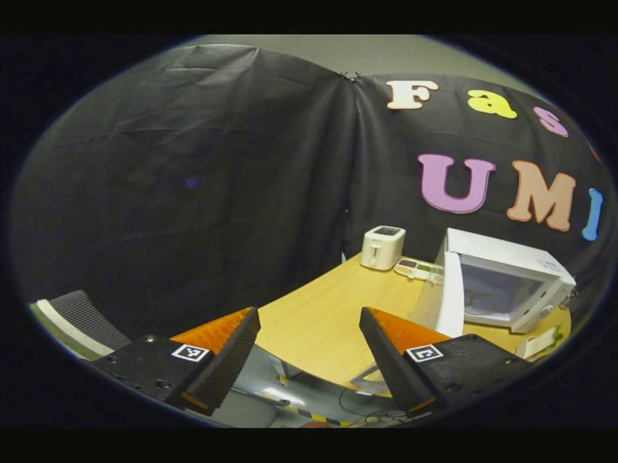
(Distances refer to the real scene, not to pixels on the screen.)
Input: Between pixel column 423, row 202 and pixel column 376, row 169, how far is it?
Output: Around 0.27 m.
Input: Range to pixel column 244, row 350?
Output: Around 0.10 m.
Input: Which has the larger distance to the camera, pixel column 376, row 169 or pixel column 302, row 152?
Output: Pixel column 376, row 169.
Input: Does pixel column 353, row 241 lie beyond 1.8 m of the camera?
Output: No.
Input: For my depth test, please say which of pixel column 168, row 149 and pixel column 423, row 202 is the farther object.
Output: Pixel column 423, row 202.
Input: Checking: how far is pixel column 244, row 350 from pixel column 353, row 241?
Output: Around 0.94 m.
